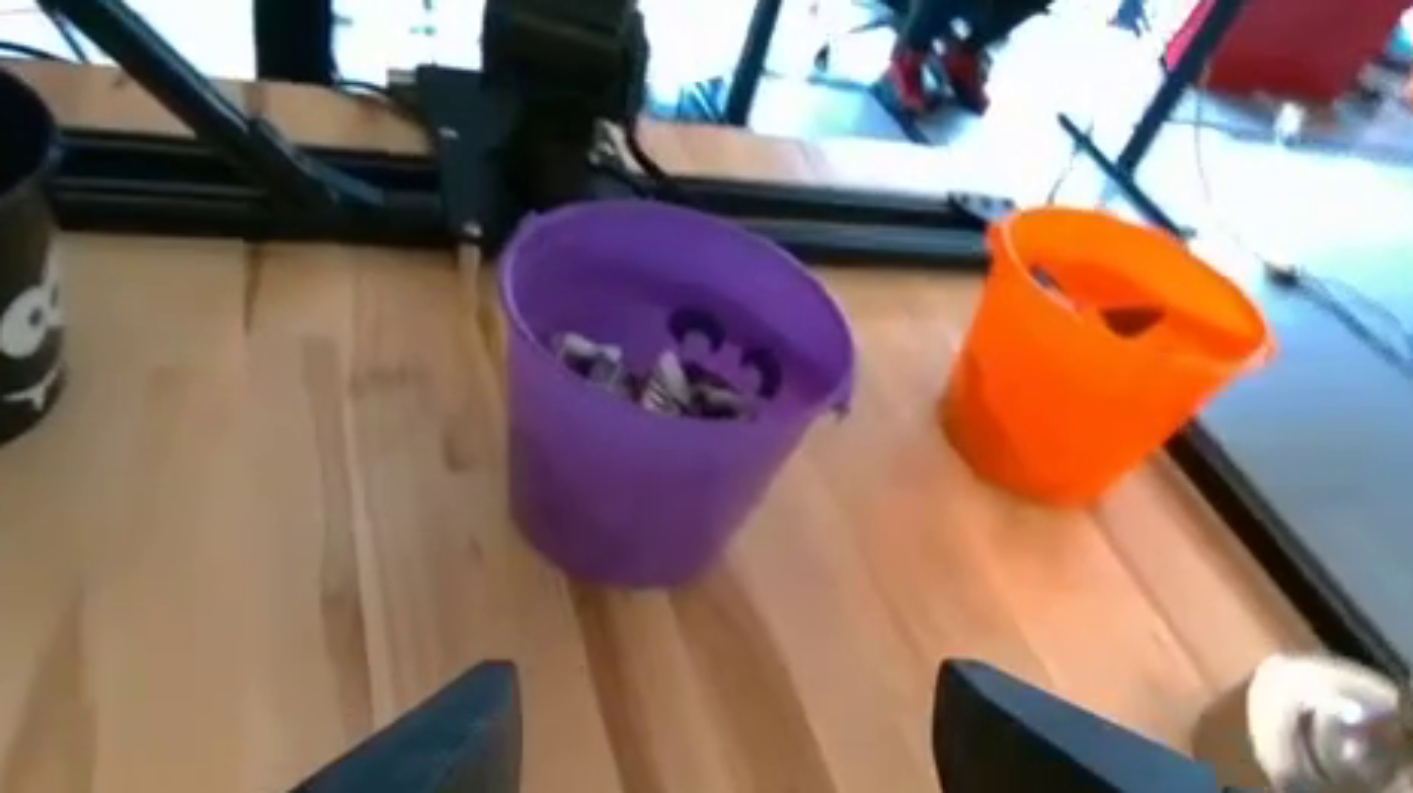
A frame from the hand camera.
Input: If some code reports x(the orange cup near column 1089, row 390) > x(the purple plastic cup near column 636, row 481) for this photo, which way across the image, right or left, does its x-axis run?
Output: Right
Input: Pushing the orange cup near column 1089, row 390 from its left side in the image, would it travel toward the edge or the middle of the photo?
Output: The edge
